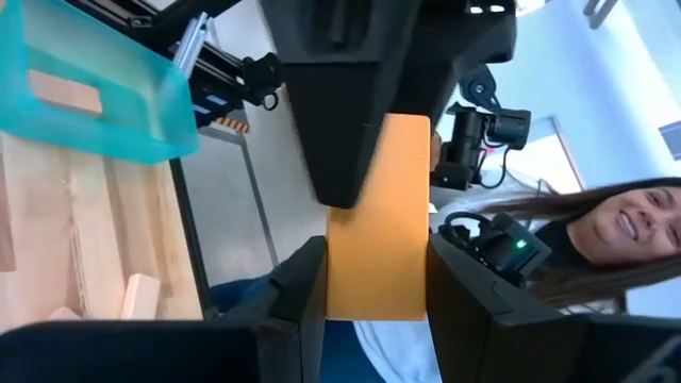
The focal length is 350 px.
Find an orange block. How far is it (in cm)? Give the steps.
Position in the image: (378, 245)
Opposite edges: (328, 216), (428, 218)
Span in the image = sqrt((428 - 328)^2 + (218 - 216)^2) = 100 px
Real span ≈ 3.0 cm
Depth = focal length * real span / span in the image = 350 * 3.0 / 100 = 10.5 cm
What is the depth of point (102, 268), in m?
0.339
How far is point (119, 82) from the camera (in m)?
0.436
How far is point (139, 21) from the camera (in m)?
0.469
